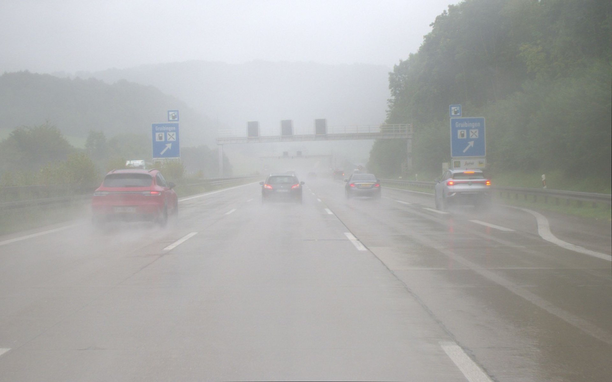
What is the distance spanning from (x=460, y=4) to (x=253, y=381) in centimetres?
7090

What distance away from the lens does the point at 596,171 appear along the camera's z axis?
178 ft

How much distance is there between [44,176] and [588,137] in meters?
25.3

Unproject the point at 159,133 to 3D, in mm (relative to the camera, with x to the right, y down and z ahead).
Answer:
(-10189, -3741, 77276)

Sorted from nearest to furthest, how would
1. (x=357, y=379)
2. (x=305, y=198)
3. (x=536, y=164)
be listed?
(x=357, y=379) → (x=305, y=198) → (x=536, y=164)

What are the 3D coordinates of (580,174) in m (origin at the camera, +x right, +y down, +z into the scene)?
(14.65, -0.64, 57.88)

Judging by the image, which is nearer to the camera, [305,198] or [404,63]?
[305,198]

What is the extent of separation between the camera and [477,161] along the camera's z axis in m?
77.3

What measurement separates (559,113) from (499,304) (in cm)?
2506

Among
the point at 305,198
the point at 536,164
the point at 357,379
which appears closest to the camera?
the point at 357,379

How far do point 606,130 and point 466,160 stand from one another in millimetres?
30537

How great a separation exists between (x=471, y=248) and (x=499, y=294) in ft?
12.3

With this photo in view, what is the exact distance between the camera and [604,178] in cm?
5151

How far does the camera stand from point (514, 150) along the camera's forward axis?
76759 mm

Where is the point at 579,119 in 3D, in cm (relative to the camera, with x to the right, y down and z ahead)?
(1197, -290, 4733)

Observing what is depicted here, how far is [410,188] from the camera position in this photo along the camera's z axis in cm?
7779

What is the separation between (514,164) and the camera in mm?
76757

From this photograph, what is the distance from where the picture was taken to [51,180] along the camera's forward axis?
34.3 m

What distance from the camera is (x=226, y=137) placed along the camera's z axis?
256 ft

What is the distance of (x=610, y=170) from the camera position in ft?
159

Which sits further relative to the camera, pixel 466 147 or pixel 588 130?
pixel 466 147

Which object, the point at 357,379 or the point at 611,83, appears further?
the point at 611,83

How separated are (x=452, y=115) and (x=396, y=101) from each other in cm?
407
